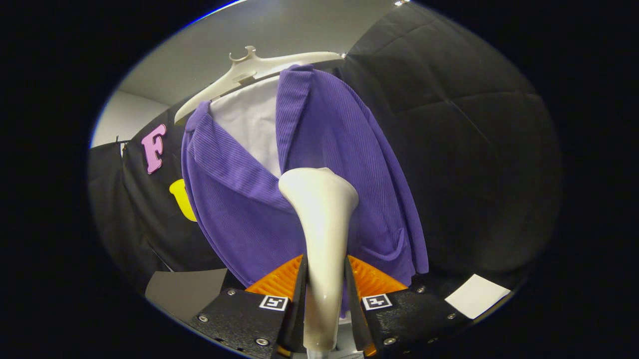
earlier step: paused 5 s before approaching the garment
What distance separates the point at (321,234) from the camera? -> 0.131 m
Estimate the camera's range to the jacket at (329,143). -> 0.216 m
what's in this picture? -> A purple ribbed jacket hangs on a cream hanger against black fabric, with a gripper holding a white object in front of it.
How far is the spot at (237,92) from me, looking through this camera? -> 0.201 m
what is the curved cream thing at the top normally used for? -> hanging up clothes
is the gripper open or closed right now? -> It's closed around the handle of a white object.
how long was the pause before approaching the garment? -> 5 s
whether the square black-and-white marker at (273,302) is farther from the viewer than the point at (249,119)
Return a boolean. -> False
